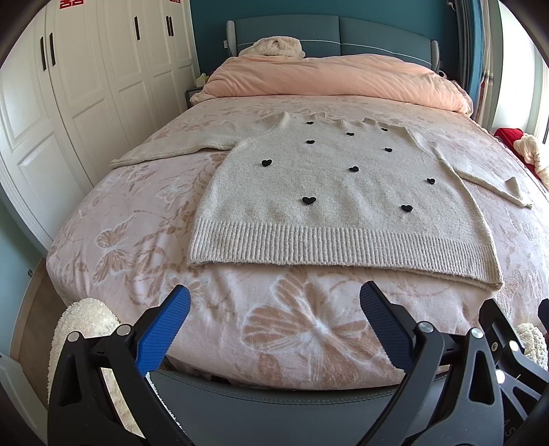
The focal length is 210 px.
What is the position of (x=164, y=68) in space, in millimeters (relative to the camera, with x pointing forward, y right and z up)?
(1189, -887, 1248)

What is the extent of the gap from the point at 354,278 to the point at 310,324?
71 millimetres

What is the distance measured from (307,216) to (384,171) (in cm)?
19.6

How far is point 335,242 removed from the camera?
9.51 inches

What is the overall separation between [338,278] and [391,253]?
0.072 m

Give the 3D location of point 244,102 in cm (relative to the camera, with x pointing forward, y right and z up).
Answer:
(79.3, -12.7, 51.2)

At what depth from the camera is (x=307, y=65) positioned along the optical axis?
2.688 feet

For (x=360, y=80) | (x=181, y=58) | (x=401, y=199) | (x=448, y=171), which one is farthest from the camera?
(x=181, y=58)

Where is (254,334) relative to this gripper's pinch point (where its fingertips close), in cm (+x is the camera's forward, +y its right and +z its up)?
(5.7, -1.9, -7.6)

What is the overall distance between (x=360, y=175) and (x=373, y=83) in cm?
87.3

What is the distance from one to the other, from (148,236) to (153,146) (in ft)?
1.249

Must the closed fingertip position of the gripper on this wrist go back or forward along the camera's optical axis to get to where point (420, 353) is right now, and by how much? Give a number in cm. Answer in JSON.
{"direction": "back", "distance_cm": 8.2}

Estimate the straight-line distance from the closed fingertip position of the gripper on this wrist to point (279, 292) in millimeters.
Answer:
92

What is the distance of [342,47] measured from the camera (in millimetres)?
1240

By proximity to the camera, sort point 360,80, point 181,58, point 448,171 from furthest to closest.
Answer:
1. point 181,58
2. point 360,80
3. point 448,171

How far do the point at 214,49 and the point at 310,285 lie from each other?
223.8cm

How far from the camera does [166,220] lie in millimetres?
300

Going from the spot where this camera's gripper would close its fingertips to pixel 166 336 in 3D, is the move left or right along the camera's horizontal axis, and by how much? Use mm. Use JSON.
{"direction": "left", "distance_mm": 48}

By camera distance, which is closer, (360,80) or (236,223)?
(236,223)

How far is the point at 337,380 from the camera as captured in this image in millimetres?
159

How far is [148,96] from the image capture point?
1.131 m

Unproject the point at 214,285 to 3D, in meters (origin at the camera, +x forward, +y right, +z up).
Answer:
(0.223, -0.067, -0.071)

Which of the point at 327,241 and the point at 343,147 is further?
the point at 343,147

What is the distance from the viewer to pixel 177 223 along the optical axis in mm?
293

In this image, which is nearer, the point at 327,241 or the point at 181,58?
the point at 327,241

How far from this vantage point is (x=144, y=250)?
0.844ft

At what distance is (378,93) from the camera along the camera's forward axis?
2.780ft
